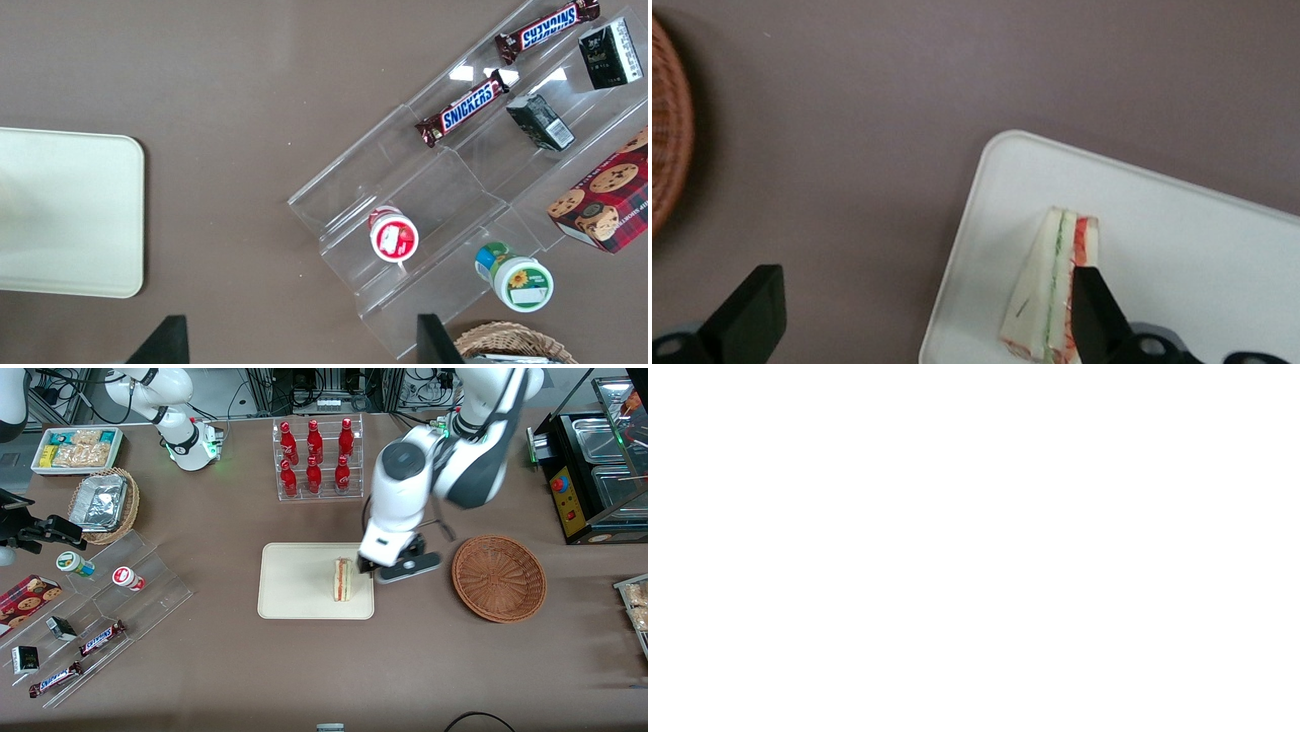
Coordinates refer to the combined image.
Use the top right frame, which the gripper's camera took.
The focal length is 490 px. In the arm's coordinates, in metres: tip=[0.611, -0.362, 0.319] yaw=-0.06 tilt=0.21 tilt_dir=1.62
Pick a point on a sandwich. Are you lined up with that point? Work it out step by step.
Sandwich: pixel (1048, 293)
Where the gripper would land: (962, 182)
Error right in the picture ≈ 0.080 m
Error up in the picture ≈ -0.105 m
Picture right, in the arm's axes = (cos(yaw), sin(yaw)) = (cos(-0.06), sin(-0.06)) = (0.998, -0.060)
Picture up, in the arm's axes = (-sin(yaw), cos(yaw)) = (0.060, 0.998)
Move = error right * picture right + error up * picture up = 0.080 * (0.998, -0.060) + (-0.105) * (0.060, 0.998) = (0.074, -0.110) m
New position = tip + move = (0.611, -0.362) + (0.074, -0.110) = (0.685, -0.472) m
Distance to move = sqrt(0.074^2 + (-0.110)^2) = 0.133 m
Lined up (within 0.02 m)? 0.133 >= 0.02, so no
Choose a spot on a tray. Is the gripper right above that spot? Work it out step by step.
Tray: pixel (1194, 249)
Where the gripper would land: (962, 182)
Error right in the picture ≈ 0.222 m
Error up in the picture ≈ -0.066 m
Picture right, in the arm's axes = (cos(yaw), sin(yaw)) = (cos(-0.06), sin(-0.06)) = (0.998, -0.060)
Picture up, in the arm's axes = (-sin(yaw), cos(yaw)) = (0.060, 0.998)
Move = error right * picture right + error up * picture up = 0.222 * (0.998, -0.060) + (-0.066) * (0.060, 0.998) = (0.218, -0.079) m
New position = tip + move = (0.611, -0.362) + (0.218, -0.079) = (0.829, -0.441) m
Distance to move = sqrt(0.218^2 + (-0.079)^2) = 0.232 m
Lined up (within 0.02 m)? 0.232 >= 0.02, so no
